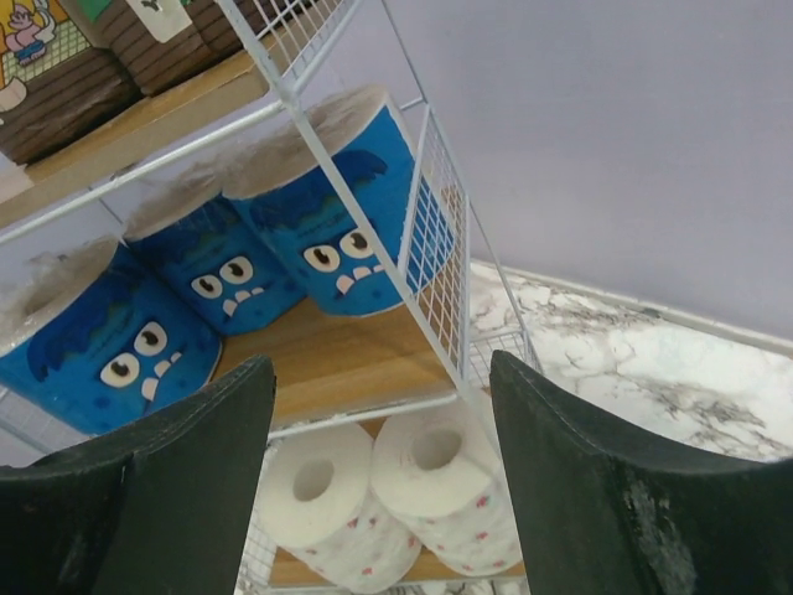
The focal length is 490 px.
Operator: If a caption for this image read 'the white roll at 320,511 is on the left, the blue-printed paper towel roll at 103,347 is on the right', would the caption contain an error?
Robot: Yes
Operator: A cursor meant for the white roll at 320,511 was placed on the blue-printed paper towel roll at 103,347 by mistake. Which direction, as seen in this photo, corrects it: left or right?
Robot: Right
